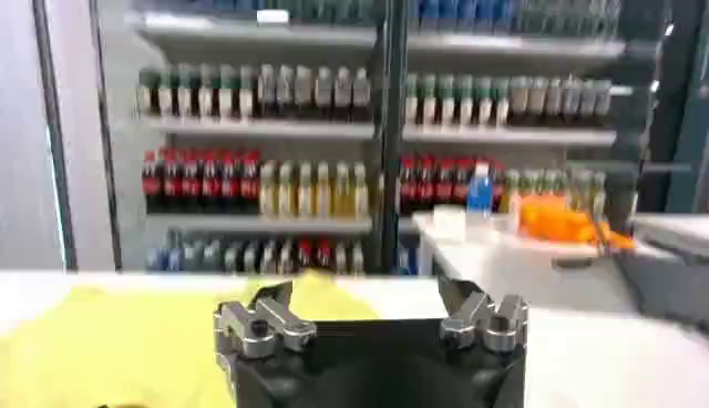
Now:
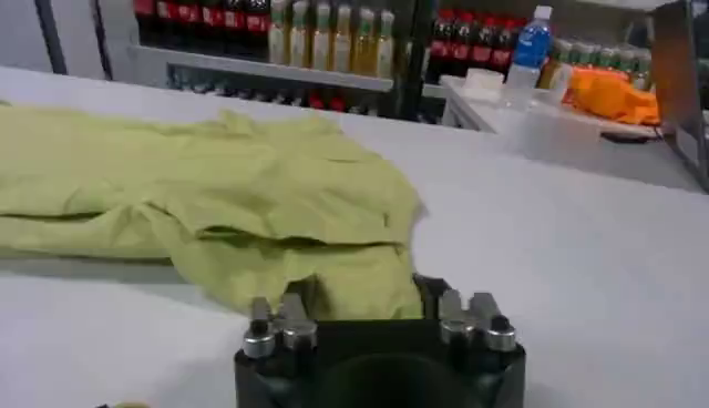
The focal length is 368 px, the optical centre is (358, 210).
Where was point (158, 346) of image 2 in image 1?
out of view
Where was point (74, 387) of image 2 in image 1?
out of view
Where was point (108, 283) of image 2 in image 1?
out of view
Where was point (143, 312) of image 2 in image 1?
out of view
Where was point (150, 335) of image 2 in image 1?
out of view
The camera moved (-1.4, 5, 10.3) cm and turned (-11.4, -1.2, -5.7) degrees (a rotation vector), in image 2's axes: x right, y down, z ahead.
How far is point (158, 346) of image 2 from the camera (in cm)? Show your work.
In image 1: out of view, so can't triangulate
Estimated depth ≈ 18.6 cm
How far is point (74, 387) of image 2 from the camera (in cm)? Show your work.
In image 1: out of view, so can't triangulate
Estimated depth ≈ 16.2 cm
